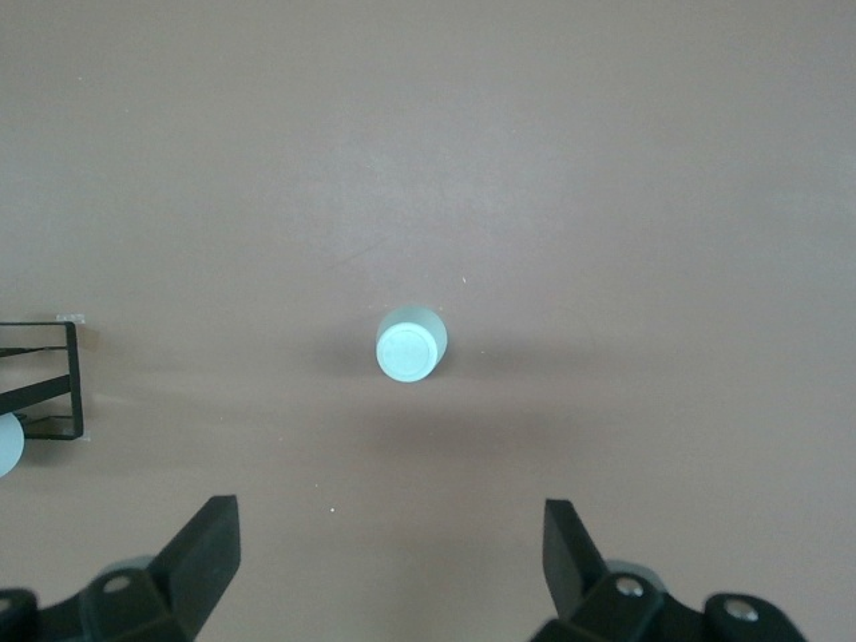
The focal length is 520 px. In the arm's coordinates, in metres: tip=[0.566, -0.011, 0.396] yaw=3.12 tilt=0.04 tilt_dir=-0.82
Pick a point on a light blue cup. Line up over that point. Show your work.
Light blue cup: at (411, 333)
Where the gripper would land: (425, 356)
Error right in the picture: about -0.012 m
Error up in the picture: about 0.023 m
Picture right, in the arm's axes = (cos(yaw), sin(yaw)) = (cos(3.12), sin(3.12)) = (-1.000, 0.022)
Picture up, in the arm's axes = (-sin(yaw), cos(yaw)) = (-0.022, -1.000)
Move = error right * picture right + error up * picture up = -0.012 * (-1.000, 0.022) + 0.023 * (-0.022, -1.000) = (0.011, -0.023) m
Target = tip + move = (0.566, -0.011) + (0.011, -0.023) = (0.577, -0.034) m
Distance to move = sqrt(0.011^2 + (-0.023)^2) = 0.025 m
Lined up before moving (within 0.02 m)? 0.025 >= 0.02, so no
